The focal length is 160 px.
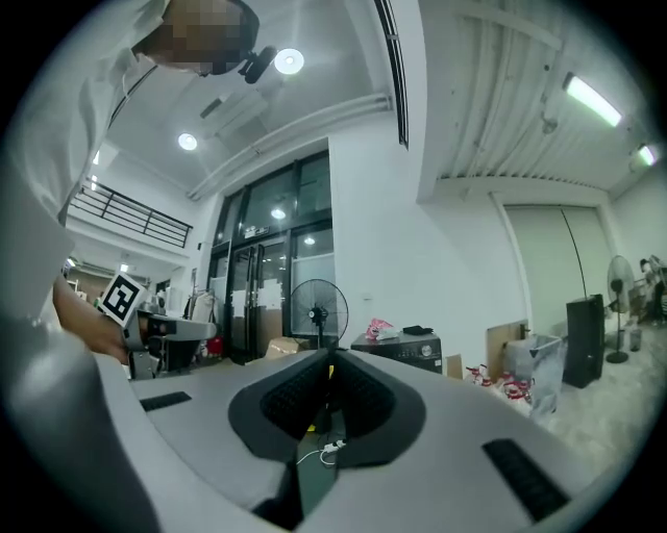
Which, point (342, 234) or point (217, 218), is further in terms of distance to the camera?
point (217, 218)

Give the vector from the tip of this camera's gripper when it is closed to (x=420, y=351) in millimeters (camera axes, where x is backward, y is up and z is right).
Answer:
(-755, -457, 555)

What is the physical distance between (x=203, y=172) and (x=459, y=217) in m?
6.09

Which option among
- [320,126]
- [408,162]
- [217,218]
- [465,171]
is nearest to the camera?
[465,171]

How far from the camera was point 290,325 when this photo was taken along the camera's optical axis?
243.6 cm

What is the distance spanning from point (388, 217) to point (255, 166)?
3622 millimetres

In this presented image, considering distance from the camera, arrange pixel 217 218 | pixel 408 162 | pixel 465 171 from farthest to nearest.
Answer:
pixel 217 218
pixel 408 162
pixel 465 171

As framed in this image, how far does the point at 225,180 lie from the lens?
3673 mm

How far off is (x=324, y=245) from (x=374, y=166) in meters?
1.54

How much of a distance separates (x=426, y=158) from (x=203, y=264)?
4842mm

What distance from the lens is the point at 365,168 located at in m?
2.25

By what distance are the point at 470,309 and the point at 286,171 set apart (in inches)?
174.54

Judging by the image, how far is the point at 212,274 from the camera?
3483mm

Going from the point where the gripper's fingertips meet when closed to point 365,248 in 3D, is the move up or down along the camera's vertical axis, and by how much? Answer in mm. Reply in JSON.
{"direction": "up", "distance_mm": 344}

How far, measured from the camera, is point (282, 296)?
101.91 inches

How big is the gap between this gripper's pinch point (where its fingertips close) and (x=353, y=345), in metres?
1.05

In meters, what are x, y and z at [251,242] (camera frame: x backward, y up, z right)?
(-3.089, 0.616, -1.745)

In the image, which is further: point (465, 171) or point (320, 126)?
point (320, 126)

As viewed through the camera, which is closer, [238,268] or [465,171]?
[465,171]

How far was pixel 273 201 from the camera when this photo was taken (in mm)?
3274

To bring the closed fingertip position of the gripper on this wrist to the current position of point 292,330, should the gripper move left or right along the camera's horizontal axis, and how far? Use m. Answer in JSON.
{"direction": "left", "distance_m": 0.667}

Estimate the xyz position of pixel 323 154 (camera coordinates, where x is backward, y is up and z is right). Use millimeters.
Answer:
(-3131, 2683, -239)

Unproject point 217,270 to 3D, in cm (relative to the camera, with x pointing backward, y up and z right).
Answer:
(-345.9, 2.2, -295.6)

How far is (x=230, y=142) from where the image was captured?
2903mm

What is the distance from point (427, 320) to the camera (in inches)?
61.49

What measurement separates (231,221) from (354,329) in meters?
4.00

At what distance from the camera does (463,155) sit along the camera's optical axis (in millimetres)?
1298
